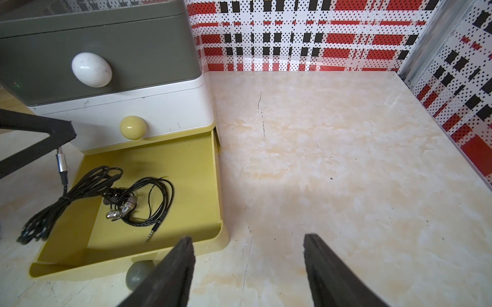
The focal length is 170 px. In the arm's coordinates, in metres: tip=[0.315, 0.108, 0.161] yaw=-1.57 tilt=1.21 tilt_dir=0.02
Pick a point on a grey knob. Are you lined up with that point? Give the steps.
Grey knob: at (140, 271)
Spot straight below the gripper: (255, 287)
Gap right in the image ≈ -0.124 m
Gap up in the image ≈ 0.008 m
Image right, in the arm's axes = (cos(yaw), sin(yaw)) = (cos(-1.57), sin(-1.57)) = (0.001, -1.000)
Image up, in the arm's axes = (-sin(yaw), cos(yaw)) = (1.000, 0.001)
Move = gap right * image right + gap up * image up = -0.124 * (0.001, -1.000) + 0.008 * (1.000, 0.001) = (0.008, 0.124) m
Goal = tip + move = (0.315, 0.108) + (0.008, 0.124) = (0.323, 0.232) m
Distance to move = sqrt(0.008^2 + 0.124^2) = 0.124 m
Lined up (within 0.02 m)? 0.124 >= 0.02, so no
